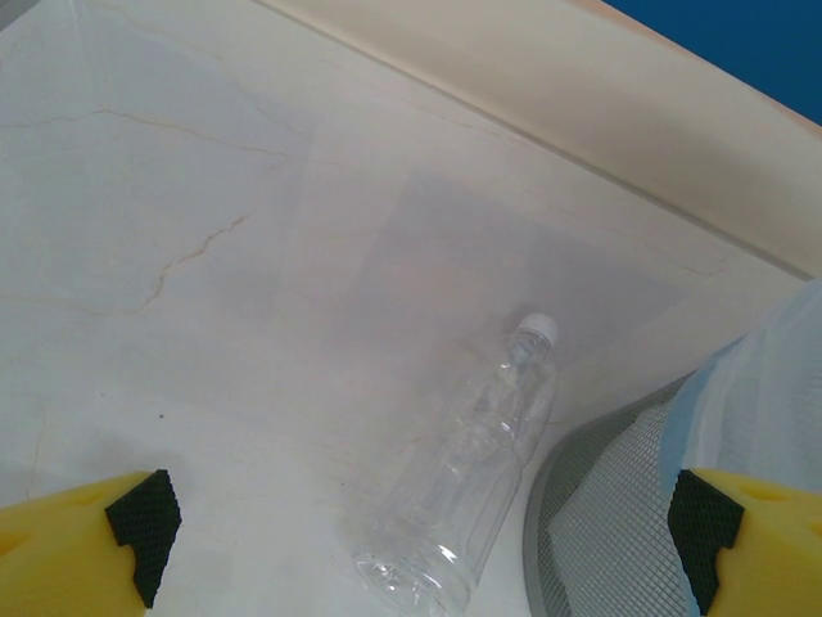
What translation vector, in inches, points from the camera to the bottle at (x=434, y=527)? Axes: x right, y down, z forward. (0.5, 4.6, 10.6)
